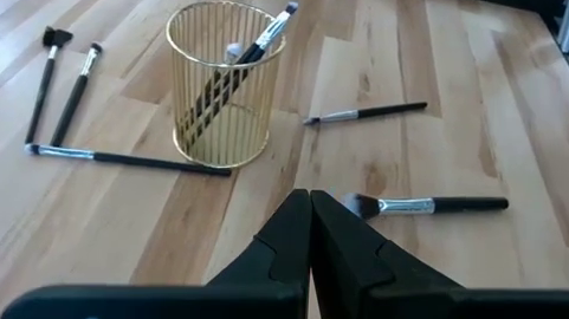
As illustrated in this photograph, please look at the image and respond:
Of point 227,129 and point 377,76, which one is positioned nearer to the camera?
point 227,129

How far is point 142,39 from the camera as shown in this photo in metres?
0.388

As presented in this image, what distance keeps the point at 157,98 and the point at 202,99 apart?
0.105m

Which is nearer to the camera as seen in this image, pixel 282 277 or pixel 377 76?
pixel 282 277

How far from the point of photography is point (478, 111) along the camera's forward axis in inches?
15.53

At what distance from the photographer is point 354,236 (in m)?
0.077

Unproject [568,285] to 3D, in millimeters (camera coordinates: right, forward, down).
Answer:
(204, 279, 91)

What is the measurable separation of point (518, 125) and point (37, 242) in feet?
1.417

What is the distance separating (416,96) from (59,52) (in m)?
0.356

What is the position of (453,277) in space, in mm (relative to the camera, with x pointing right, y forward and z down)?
(118, 270, 82)

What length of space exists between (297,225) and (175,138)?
247 millimetres

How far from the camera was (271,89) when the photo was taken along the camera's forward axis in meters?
0.277

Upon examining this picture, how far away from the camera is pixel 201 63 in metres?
0.228

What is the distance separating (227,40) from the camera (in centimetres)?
28.9

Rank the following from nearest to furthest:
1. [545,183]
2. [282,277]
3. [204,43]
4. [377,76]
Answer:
[282,277], [204,43], [545,183], [377,76]

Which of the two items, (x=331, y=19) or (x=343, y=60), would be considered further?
(x=331, y=19)

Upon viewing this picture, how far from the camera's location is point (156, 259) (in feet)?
0.808

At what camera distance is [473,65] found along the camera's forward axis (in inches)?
17.73

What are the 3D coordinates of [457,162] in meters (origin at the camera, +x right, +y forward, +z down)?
(0.154, 0.343, 0.002)

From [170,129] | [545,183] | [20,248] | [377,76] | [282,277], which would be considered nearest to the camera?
[282,277]

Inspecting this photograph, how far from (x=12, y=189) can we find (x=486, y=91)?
0.451 meters

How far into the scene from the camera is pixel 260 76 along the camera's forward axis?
24.7 centimetres

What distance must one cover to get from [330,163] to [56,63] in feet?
0.881
